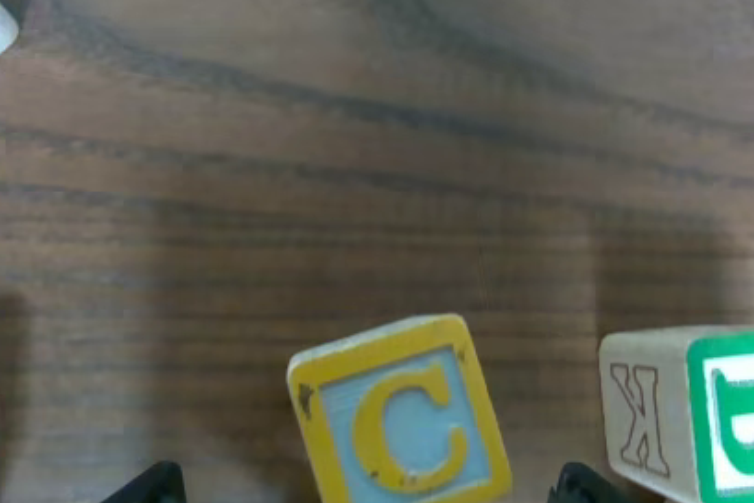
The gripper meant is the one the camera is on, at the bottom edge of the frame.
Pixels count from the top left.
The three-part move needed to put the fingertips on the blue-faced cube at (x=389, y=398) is 0.5cm right, 1.6cm up and 0.5cm forward.
